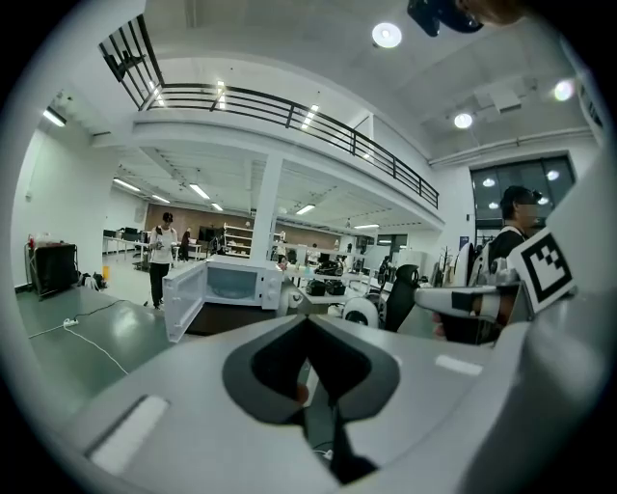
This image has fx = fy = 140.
The distance from the camera to the point at <400, 135> is 3.17 m.
The point at <401, 210> and the point at <298, 303> differ in depth, and the closer of them is the point at <298, 303>.
The vector from the point at <379, 142> to the point at <427, 233> has a length of 3.48 m.
Looking at the point at <388, 123> and the point at <427, 233>, the camera sits closer to the point at <388, 123>.
